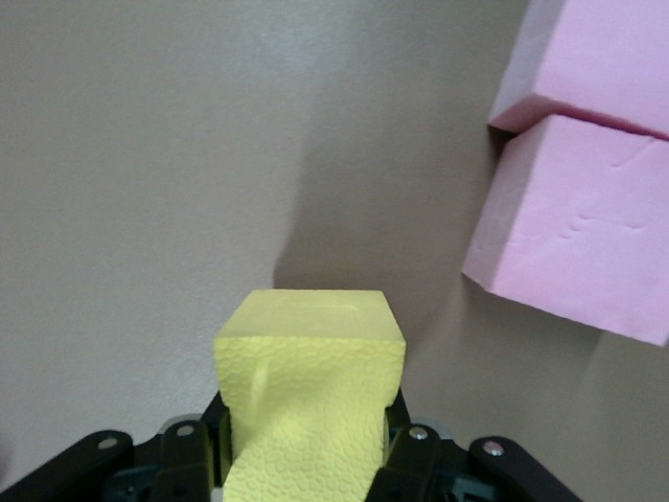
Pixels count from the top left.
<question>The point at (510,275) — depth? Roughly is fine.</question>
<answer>Roughly 0.14 meters from the viewpoint.</answer>
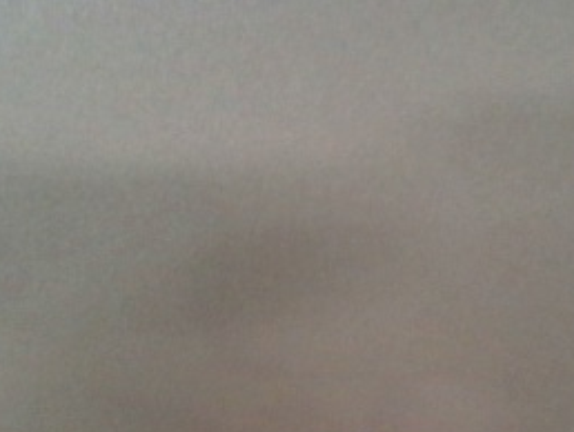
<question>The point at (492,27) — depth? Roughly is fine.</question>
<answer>Roughly 0.15 meters from the viewpoint.</answer>
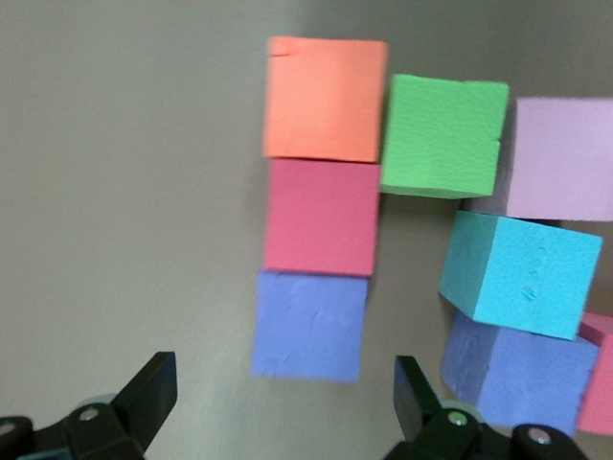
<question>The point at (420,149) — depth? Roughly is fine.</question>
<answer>Roughly 0.20 meters from the viewpoint.</answer>
